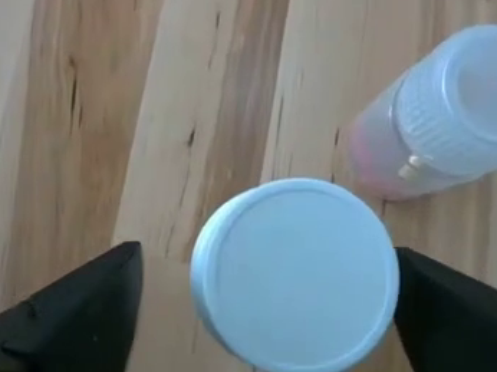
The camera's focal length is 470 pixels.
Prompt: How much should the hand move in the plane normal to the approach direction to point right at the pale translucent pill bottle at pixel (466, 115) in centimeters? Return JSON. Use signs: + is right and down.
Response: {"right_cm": 4.2, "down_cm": -3.6}

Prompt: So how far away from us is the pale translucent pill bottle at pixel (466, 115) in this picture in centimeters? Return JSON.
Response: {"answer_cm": 10.2}

